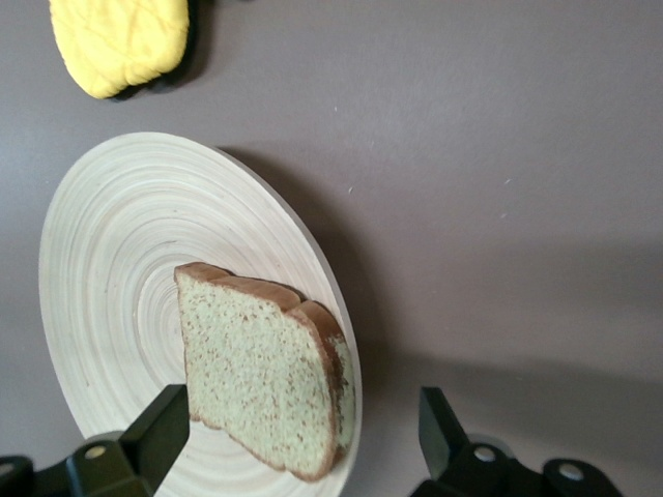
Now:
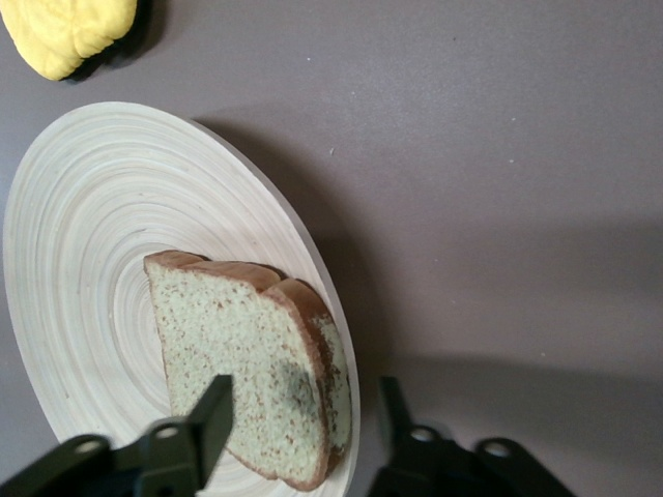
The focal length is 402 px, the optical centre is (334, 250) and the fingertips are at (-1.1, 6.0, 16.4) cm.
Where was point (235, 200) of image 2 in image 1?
[264, 228]
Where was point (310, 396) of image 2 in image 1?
[322, 402]
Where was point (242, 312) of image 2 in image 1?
[266, 326]
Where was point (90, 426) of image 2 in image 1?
[107, 413]
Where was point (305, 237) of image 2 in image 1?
[325, 267]
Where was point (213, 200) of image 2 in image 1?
[243, 224]
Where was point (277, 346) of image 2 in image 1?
[296, 358]
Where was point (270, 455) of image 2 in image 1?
[281, 449]
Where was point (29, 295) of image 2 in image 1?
[60, 290]
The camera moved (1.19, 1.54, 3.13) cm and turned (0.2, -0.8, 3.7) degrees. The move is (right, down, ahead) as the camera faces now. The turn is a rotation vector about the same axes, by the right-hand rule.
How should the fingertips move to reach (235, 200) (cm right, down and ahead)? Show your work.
In image 1: (264, 228)
Lens distortion: small
Without the rotation = (264, 228) rotated by (-0.2, 0.8, -3.7) degrees = (269, 234)
Shift in x = 269 - 235 = 34 px
Pixels from centre = 269 - 334 = -65 px
Depth = (focal length · move right - pixels from centre · move ahead) / shift = (402 · 1.19 - (-65) · 3.13) / 34 = (478.38 - (-203.45)) / 34 = 681.83 / 34 = 20.1 cm
Right of the camera = (x - centre x) · depth / focal length = (235 - 334) · 20.1 / 402 = -5.0 cm
Down from the camera = (y - centre y) · depth / focal length = (200 - 250) · 20.1 / 402 = -2.5 cm
Offset = (right, down, depth) - fingertips = (-5.0, -2.5, 20.1) - (-1.1, 6.0, 16.4) = (-3.9, -8.5, 3.7) cm
Would the fingertips close on that exact spot? no
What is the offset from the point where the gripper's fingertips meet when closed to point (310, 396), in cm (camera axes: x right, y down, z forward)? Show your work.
In image 1: (322, 402)
Lens distortion: small
Without the rotation = (322, 402) rotated by (-0.2, 0.8, -3.7) degrees = (337, 404)
Shift in x = 337 - 310 = 27 px
Pixels from centre = 337 - 334 = 3 px
Depth = (focal length · move right - pixels from centre · move ahead) / shift = (402 · 1.19 - 3 · 3.13) / 27 = (478.38 - 9.39) / 27 = 468.99 / 27 = 17.4 cm
Right of the camera = (x - centre x) · depth / focal length = (310 - 334) · 17.4 / 402 = -1.0 cm
Down from the camera = (y - centre y) · depth / focal length = (396 - 250) · 17.4 / 402 = 6.3 cm
Offset = (right, down, depth) - fingertips = (-1.0, 6.3, 17.4) - (-1.1, 6.0, 16.4) = (0.1, 0.3, 1.0) cm
Would the fingertips close on that exact spot? maybe
